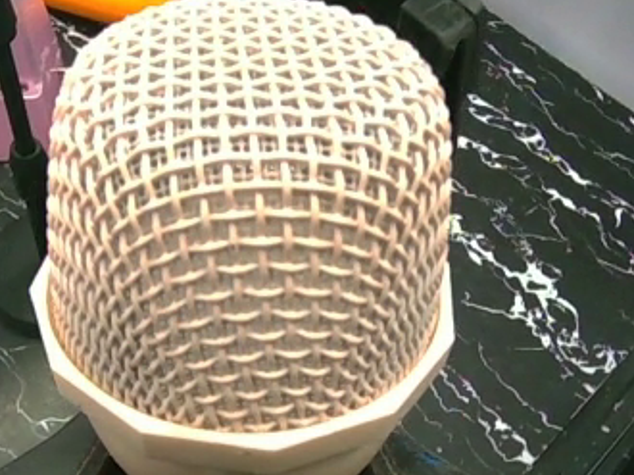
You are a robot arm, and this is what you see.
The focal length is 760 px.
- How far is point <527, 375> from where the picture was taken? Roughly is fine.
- 23 inches
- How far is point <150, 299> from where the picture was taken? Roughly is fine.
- 3 inches
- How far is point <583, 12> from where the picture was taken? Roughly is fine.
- 31 inches
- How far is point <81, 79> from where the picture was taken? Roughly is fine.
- 3 inches
